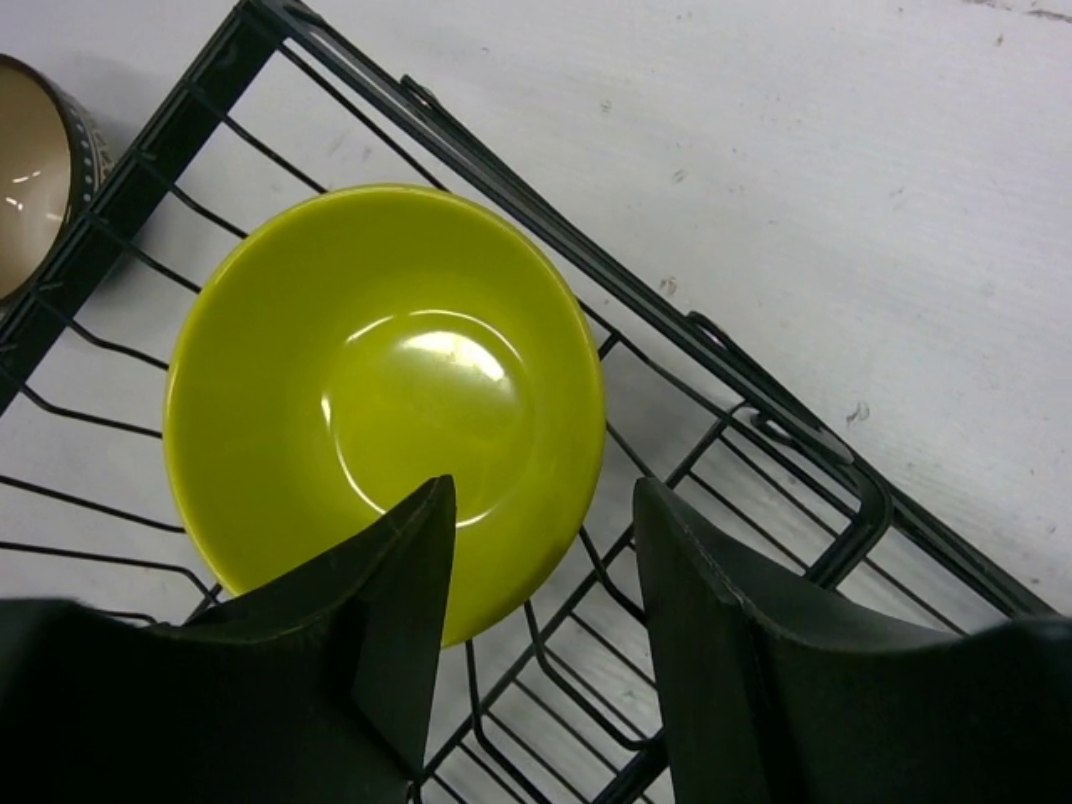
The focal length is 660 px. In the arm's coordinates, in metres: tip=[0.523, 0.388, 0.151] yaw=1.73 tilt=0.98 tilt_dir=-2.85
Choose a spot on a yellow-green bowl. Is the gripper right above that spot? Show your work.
Yellow-green bowl: at (369, 369)
Going straight down, the gripper lands at: (557, 489)
Error right in the image ≈ -0.058 m
Error up in the image ≈ 0.035 m
Image right, in the arm's axes = (cos(yaw), sin(yaw)) = (cos(1.73), sin(1.73)) = (-0.159, 0.987)
Image up, in the arm's axes = (-sin(yaw), cos(yaw)) = (-0.987, -0.159)
Move = error right × image right + error up × image up = -0.058 × (-0.159, 0.987) + 0.035 × (-0.987, -0.159) = (-0.025, -0.063) m
Goal = tip + move = (0.523, 0.388) + (-0.025, -0.063) = (0.498, 0.325) m
Length of the move = √((-0.025)² + (-0.063)²) = 0.068 m
Lined up (within 0.02 m)? 0.068 ≥ 0.02, so no
